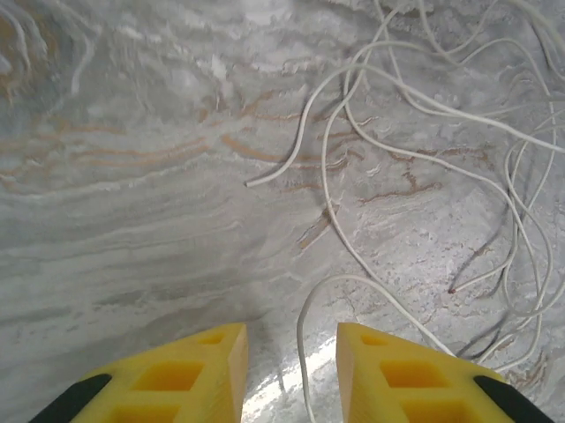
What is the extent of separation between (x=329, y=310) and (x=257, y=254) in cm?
3.7

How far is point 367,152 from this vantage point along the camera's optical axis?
150mm

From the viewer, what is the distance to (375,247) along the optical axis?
14.6 centimetres

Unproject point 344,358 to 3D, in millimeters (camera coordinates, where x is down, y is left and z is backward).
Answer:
(35, -14, -82)

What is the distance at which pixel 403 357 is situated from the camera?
0.071 metres

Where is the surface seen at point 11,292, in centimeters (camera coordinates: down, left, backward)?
(2.3, 7.9, -9.8)

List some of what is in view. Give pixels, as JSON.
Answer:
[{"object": "pale cables", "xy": [397, 115]}]

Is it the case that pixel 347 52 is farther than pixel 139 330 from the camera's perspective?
Yes

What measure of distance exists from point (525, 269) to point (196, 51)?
18.8cm

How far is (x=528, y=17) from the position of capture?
207mm

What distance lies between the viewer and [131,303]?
0.109 m

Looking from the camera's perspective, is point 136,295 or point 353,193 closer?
point 136,295

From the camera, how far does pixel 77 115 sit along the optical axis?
0.361 feet

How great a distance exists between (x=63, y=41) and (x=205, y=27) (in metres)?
0.048

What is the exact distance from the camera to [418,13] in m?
0.173

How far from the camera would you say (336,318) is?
135 millimetres

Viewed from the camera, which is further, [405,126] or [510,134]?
[510,134]

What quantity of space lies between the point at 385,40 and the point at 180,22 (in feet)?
0.306
